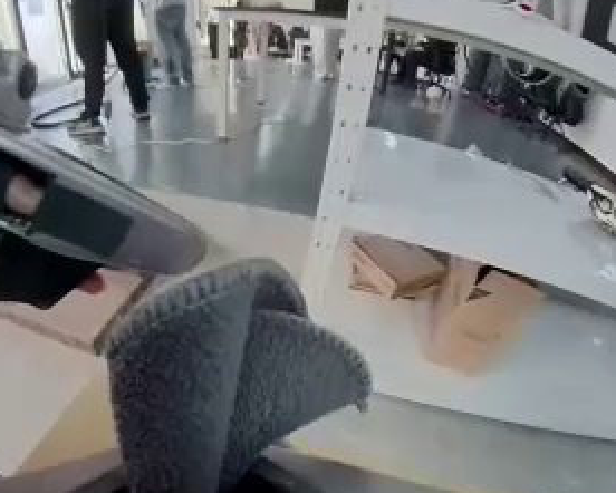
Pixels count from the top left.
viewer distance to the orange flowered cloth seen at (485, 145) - No orange flowered cloth visible.
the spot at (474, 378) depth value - 100.1cm.
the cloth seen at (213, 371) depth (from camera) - 6.5cm.
